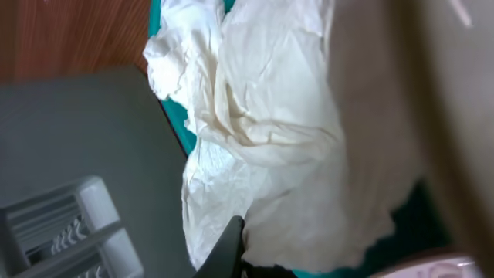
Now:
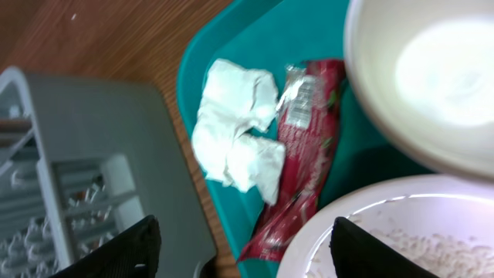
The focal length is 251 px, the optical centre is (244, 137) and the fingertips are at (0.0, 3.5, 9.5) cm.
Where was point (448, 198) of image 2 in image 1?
out of view
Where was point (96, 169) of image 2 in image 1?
[74, 200]
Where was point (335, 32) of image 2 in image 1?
out of view
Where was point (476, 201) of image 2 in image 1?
out of view
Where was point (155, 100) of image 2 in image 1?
[139, 81]
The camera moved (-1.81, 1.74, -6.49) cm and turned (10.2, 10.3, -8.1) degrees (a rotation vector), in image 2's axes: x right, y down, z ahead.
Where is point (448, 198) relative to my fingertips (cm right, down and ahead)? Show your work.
Same point in image 1: out of view, so can't triangulate
Estimated depth ≈ 11.8 cm
Right of the camera = (x − centre x) × depth / focal length = (448 − 244) × 11.8 / 251 = 9.6 cm
Down from the camera = (y − centre y) × depth / focal length = (198 − 137) × 11.8 / 251 = 2.9 cm
From the fingertips = (right, down, depth) − fingertips = (9.6, 2.9, 11.8) − (0.0, 3.5, 9.5) = (9.6, -0.6, 2.3) cm
Between the fingers? no
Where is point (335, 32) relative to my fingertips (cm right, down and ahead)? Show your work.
Same point in image 1: out of view, so can't triangulate
Estimated depth ≈ 15.8 cm
Right of the camera = (x − centre x) × depth / focal length = (335 − 244) × 15.8 / 251 = 5.7 cm
Down from the camera = (y − centre y) × depth / focal length = (32 − 137) × 15.8 / 251 = -6.6 cm
From the fingertips = (right, down, depth) − fingertips = (5.7, -6.6, 15.8) − (0.0, 3.5, 9.5) = (5.7, -10.1, 6.3) cm
Between the fingers? no
